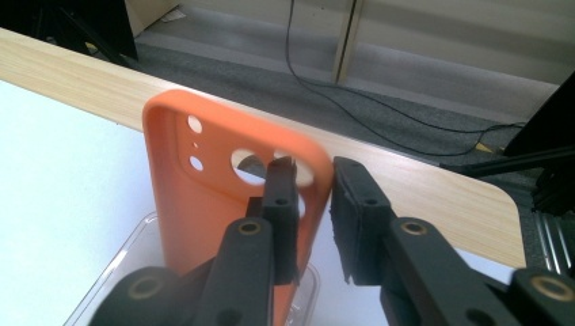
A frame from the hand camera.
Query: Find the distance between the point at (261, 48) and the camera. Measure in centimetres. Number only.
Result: 166.6
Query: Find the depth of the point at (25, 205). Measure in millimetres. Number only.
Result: 237
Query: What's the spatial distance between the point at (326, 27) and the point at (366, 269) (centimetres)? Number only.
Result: 135.7
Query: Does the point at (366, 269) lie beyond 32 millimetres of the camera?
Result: yep
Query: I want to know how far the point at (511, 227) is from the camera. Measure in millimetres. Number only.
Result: 277
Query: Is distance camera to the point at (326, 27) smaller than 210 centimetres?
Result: yep
